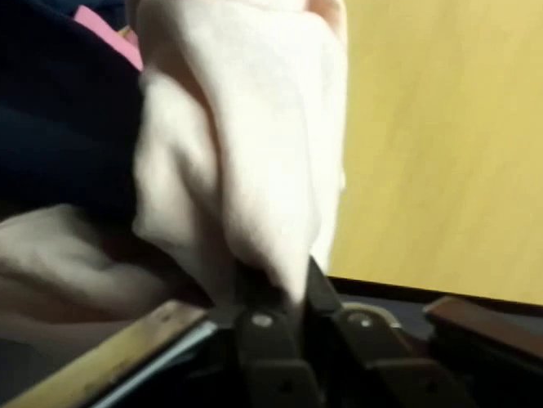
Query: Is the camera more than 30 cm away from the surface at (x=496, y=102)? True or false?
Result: true
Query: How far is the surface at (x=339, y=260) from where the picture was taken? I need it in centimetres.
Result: 73.8 cm
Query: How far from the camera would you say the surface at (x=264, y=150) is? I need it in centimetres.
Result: 17.8 cm
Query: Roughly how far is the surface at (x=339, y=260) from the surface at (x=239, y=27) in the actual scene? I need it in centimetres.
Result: 57.0 cm
